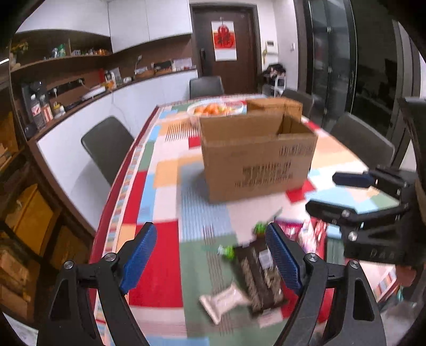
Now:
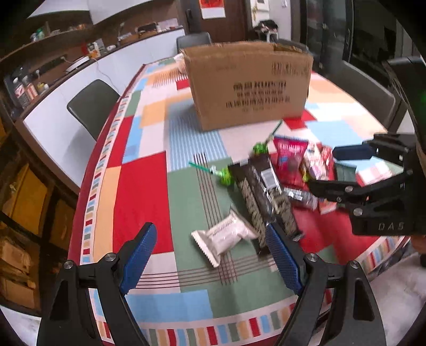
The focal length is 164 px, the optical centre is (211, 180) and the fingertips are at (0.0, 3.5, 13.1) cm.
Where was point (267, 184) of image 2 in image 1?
[263, 264]
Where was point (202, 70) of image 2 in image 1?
[217, 154]
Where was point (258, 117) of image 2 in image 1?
[262, 192]
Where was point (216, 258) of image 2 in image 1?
[217, 317]
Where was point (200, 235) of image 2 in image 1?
[206, 300]
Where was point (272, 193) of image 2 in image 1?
[266, 272]
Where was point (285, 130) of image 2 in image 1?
[285, 206]
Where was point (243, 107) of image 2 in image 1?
[250, 186]
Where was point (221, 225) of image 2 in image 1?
[224, 293]
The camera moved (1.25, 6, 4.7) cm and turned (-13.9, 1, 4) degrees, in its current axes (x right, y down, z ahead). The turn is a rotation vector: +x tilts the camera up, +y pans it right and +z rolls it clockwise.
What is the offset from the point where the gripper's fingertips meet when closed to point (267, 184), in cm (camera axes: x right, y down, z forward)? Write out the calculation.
Same point in image 1: (263, 264)
Lens distortion: too large to triangulate
Depth by eye ≈ 19.5 cm
Right of the camera ≈ 7.0 cm
Down from the camera ≈ 0.4 cm
Offset = (right, down, depth) - fingertips = (7.0, 0.4, 19.5) - (0.0, 3.5, 13.1) = (7.0, -3.1, 6.4) cm
If I closed now, would that point be between the fingertips? no
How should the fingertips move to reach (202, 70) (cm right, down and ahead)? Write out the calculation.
Same point in image 1: (217, 154)
Lens distortion: too large to triangulate
Depth by eye ≈ 20.7 cm
Right of the camera ≈ -1.3 cm
Down from the camera ≈ -16.8 cm
Offset = (right, down, depth) - fingertips = (-1.3, -16.8, 20.7) - (0.0, 3.5, 13.1) = (-1.3, -20.3, 7.6) cm
If I closed now, would that point be between the fingertips? no
